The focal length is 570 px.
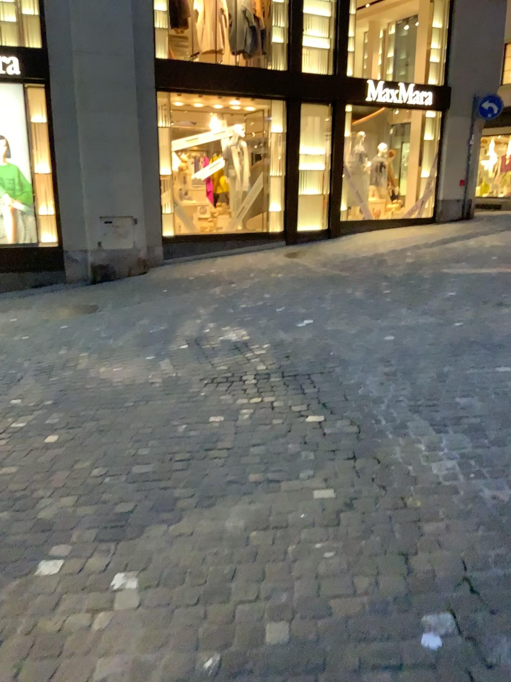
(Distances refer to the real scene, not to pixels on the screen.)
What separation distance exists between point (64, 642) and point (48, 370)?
349cm

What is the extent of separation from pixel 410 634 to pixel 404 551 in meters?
0.43

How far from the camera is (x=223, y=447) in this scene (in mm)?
3104

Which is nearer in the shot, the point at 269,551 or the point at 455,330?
the point at 269,551

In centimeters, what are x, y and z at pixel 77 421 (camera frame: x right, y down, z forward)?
(-116, 57, 370)

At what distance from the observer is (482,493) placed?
2445mm

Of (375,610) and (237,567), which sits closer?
(375,610)

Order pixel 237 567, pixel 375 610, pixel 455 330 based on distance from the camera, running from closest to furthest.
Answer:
pixel 375 610
pixel 237 567
pixel 455 330

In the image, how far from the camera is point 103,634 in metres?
1.77

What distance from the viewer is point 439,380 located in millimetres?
3867

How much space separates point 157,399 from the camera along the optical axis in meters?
4.01

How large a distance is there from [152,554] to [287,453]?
1.00 m

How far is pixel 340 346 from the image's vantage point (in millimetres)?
4906

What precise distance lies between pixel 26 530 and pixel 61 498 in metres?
0.27

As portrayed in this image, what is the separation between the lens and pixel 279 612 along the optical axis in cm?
180

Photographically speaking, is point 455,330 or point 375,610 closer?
point 375,610

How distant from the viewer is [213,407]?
375 cm

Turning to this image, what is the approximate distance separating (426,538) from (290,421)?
1.35 meters

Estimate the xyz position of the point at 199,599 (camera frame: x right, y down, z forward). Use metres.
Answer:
(-0.18, 0.89, 1.90)

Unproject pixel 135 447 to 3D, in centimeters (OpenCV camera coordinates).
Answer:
(-67, 64, 320)

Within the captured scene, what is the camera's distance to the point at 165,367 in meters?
4.77

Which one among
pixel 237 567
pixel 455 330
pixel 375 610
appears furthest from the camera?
pixel 455 330

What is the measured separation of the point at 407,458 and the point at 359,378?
1303mm
